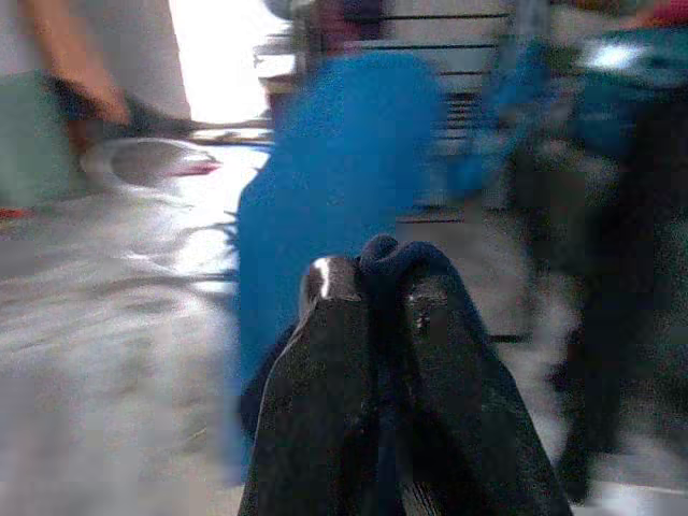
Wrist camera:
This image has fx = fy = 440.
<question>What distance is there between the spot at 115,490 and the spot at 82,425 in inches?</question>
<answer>7.3 inches</answer>
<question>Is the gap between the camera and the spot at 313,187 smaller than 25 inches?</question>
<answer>Yes</answer>
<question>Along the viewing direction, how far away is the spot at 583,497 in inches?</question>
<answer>31.6 inches</answer>
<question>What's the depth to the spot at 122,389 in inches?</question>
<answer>39.5 inches</answer>
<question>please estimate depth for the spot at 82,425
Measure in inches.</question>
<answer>36.5 inches</answer>
